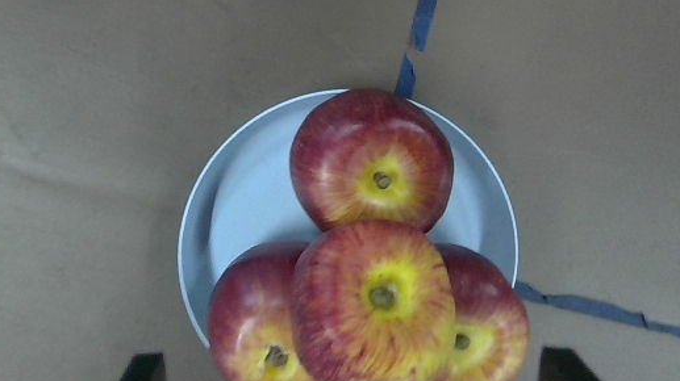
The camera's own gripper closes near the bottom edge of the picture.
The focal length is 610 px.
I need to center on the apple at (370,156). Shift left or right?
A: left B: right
B
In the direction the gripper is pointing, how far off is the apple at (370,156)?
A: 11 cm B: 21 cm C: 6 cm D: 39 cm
A
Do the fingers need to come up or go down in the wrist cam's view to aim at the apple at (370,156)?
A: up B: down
A
